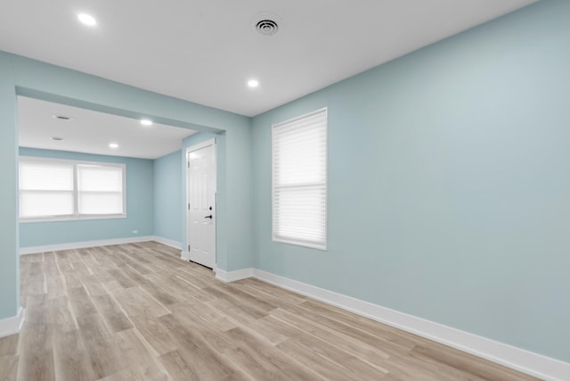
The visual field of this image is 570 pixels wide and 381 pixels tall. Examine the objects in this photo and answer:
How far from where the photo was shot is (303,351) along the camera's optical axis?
7.09 ft

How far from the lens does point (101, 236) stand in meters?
7.44

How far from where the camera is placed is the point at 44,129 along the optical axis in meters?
4.85

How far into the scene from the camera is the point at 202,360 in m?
2.05

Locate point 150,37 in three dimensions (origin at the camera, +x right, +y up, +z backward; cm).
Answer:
(-118, 134, -220)

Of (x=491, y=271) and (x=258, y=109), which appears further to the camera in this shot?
(x=258, y=109)

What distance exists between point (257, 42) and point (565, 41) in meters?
2.30

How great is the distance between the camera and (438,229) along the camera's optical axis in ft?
7.48

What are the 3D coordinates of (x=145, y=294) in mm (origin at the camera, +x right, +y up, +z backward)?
(-1953, -1448, -3518)

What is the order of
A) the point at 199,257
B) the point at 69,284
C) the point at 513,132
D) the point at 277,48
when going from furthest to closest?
the point at 199,257 → the point at 69,284 → the point at 277,48 → the point at 513,132

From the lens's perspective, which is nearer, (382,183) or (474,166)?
(474,166)

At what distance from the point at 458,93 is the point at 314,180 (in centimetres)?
178

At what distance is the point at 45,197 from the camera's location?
6.73 meters

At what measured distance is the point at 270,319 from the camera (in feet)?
8.96

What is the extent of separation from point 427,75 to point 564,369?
247 centimetres

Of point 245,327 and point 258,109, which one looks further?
point 258,109

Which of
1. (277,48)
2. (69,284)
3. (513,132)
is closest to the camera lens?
(513,132)

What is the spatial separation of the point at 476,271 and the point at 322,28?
239cm

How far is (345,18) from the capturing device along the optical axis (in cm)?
200

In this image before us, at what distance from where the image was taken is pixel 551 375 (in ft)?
5.74

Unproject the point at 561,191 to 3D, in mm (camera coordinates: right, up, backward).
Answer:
(1930, -6, -1752)

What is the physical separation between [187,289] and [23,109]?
3.63 meters

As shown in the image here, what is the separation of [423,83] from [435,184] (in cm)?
97
